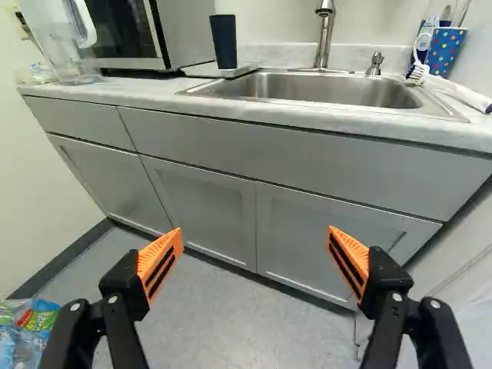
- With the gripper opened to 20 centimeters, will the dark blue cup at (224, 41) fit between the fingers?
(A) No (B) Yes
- (B)
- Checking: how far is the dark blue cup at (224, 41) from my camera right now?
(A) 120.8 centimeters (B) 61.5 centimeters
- (B)
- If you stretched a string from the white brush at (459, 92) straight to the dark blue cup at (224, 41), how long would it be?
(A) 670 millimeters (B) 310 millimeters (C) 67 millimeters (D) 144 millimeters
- (A)
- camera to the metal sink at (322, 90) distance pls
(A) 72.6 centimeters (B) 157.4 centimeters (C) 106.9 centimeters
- (A)
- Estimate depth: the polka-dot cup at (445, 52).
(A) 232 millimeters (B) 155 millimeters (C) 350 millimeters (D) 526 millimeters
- (D)
